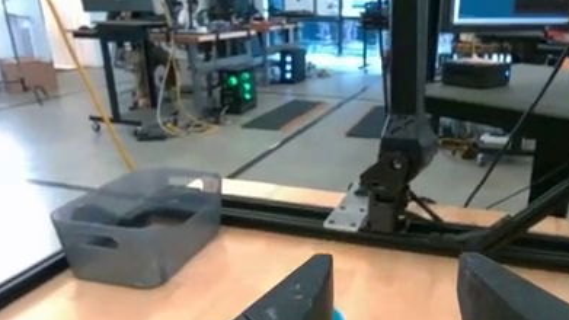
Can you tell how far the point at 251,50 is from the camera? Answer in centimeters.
587.4
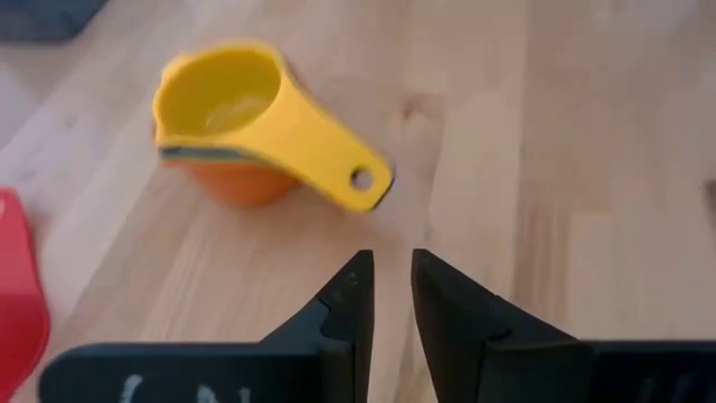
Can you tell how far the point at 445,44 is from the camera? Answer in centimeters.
27.2
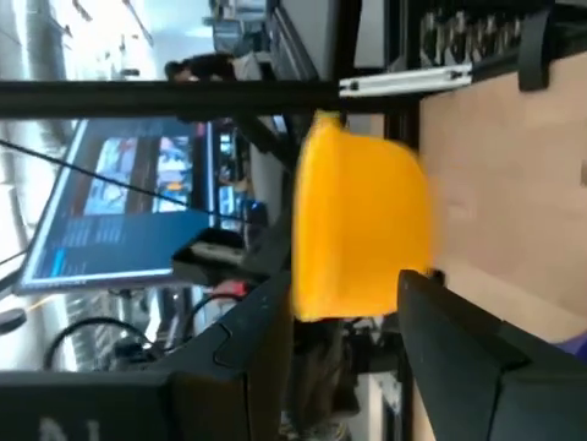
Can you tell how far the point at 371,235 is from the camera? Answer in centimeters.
15.8
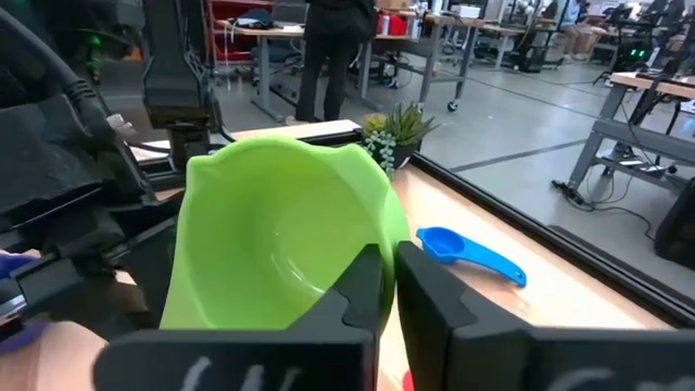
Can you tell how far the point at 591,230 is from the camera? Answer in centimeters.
209.0
